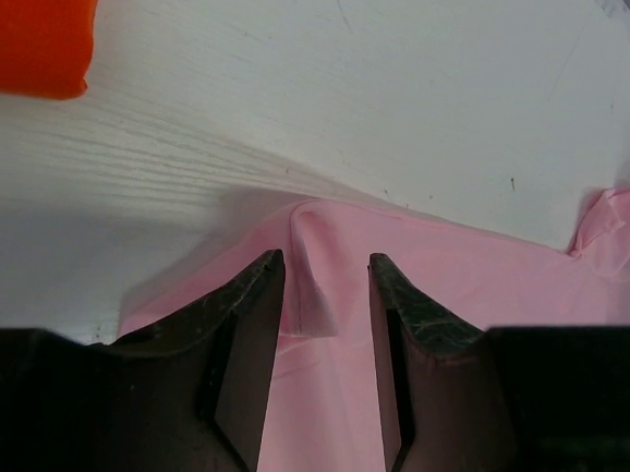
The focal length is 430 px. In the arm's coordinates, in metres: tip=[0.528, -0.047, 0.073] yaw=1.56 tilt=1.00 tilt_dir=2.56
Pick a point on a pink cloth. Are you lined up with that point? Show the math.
Pink cloth: at (495, 280)
Going straight down, the gripper lands at: (257, 244)
Gap right in the image ≈ 0.194 m
Gap up in the image ≈ -0.048 m
Image right, in the arm's axes = (cos(yaw), sin(yaw)) = (cos(1.56), sin(1.56)) = (0.011, 1.000)
Image up, in the arm's axes = (-sin(yaw), cos(yaw)) = (-1.000, 0.011)
Move = gap right × image right + gap up × image up = 0.194 × (0.011, 1.000) + (-0.048) × (-1.000, 0.011) = (0.050, 0.193) m
Goal = tip + move = (0.528, -0.047) + (0.050, 0.193) = (0.578, 0.146) m
Length of the move = √(0.050² + 0.193²) = 0.199 m
Lined up (within 0.02 m)? 0.199 ≥ 0.02, so no
